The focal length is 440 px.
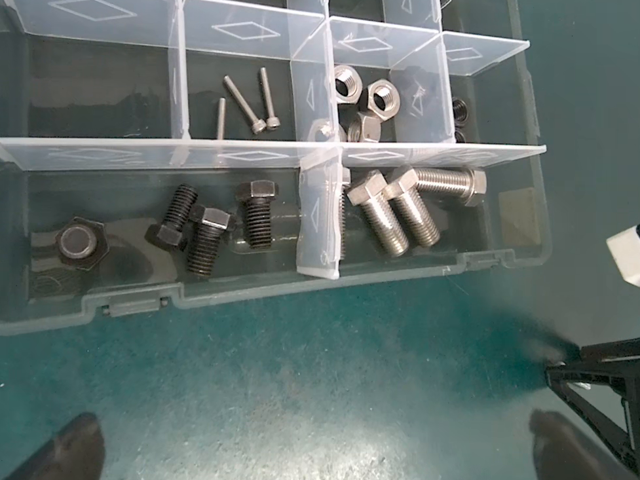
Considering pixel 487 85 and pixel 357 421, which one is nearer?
pixel 357 421

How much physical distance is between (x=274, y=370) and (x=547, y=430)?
0.565 ft

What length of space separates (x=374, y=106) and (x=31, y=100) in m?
0.188

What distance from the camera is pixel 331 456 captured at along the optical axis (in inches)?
10.42

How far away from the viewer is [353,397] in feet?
0.891

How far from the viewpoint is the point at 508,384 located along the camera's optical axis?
0.319 metres

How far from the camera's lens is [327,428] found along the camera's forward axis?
0.866ft

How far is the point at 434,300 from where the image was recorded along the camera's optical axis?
299mm

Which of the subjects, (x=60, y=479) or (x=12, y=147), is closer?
(x=60, y=479)

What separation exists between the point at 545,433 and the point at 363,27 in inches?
7.68

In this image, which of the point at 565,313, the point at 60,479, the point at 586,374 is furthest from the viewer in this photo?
the point at 565,313

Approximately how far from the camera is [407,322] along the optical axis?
0.950 ft

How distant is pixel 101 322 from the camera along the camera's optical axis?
0.221 m

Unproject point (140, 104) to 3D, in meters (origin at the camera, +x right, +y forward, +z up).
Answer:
(-0.096, 0.230, 0.069)

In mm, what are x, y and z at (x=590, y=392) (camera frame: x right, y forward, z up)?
(198, 338, -103)

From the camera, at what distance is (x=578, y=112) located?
1.216 feet

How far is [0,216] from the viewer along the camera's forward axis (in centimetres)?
17.4

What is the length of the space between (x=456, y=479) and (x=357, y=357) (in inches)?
4.02

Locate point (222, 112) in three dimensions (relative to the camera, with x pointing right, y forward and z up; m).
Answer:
(-0.056, 0.245, 0.069)

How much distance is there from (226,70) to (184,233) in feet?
0.302

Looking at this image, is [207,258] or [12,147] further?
[207,258]

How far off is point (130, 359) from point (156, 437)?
3.9cm

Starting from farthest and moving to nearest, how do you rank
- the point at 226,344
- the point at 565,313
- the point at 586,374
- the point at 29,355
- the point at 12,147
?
the point at 565,313
the point at 586,374
the point at 226,344
the point at 29,355
the point at 12,147
